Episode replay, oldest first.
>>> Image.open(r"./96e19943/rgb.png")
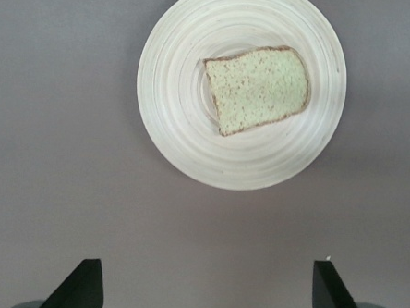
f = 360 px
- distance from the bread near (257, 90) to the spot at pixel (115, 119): 226 millimetres
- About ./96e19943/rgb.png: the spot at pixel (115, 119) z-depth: 571 millimetres
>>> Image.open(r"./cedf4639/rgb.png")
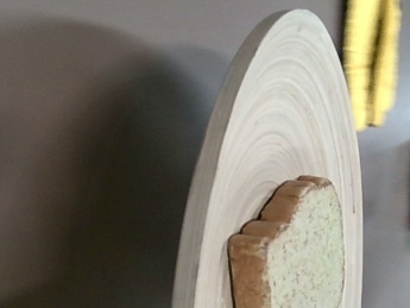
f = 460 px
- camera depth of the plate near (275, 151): 252 millimetres
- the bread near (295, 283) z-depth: 253 millimetres
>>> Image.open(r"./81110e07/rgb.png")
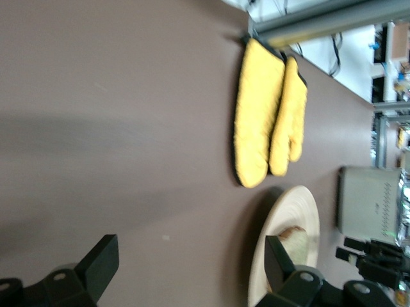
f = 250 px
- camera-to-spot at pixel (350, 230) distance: 843 millimetres
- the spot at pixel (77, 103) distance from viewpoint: 213 millimetres
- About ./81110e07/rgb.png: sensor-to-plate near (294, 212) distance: 523 millimetres
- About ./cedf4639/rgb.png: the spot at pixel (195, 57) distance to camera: 317 millimetres
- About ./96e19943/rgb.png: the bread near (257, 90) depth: 521 millimetres
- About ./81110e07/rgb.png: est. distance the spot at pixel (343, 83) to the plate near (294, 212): 591 millimetres
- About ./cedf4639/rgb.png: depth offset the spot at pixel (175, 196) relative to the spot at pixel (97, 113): 57 millimetres
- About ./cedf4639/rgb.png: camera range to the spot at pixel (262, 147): 237 millimetres
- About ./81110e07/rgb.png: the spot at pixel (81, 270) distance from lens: 114 millimetres
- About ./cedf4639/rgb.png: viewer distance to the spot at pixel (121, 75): 257 millimetres
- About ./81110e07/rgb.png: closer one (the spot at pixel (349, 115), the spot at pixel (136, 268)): The spot at pixel (136, 268)
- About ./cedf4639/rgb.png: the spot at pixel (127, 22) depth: 262 millimetres
